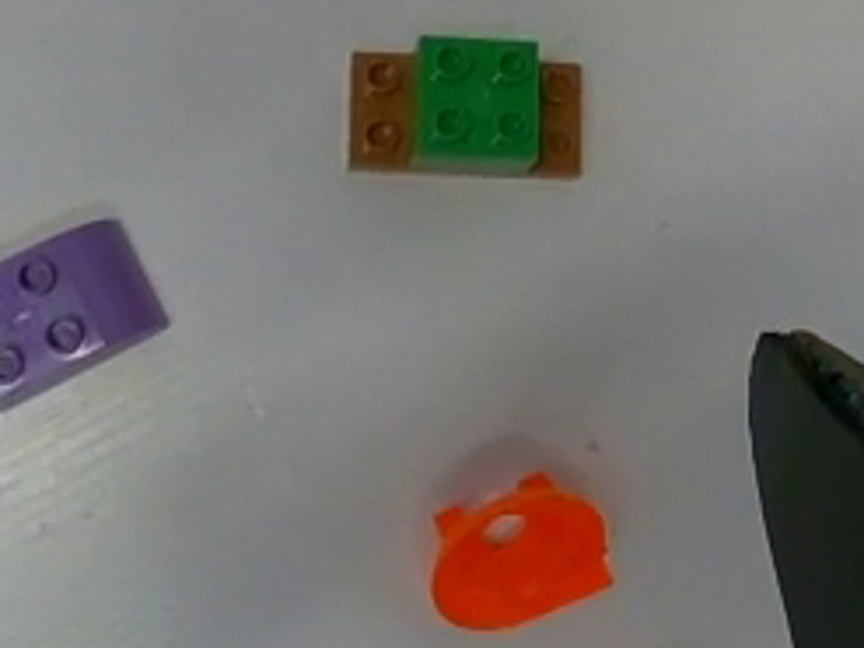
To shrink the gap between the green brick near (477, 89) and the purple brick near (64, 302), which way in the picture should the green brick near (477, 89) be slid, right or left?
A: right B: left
B: left
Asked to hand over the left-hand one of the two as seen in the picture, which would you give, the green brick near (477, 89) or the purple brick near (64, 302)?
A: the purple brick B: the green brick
A: the purple brick
